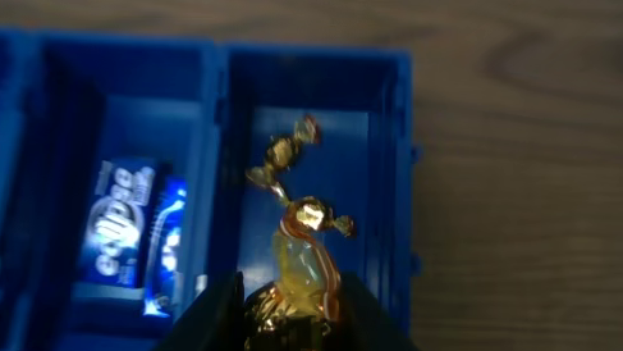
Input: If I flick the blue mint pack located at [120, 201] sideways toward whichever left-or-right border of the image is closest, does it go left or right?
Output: left
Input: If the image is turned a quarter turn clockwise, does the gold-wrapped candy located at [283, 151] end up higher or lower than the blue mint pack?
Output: lower
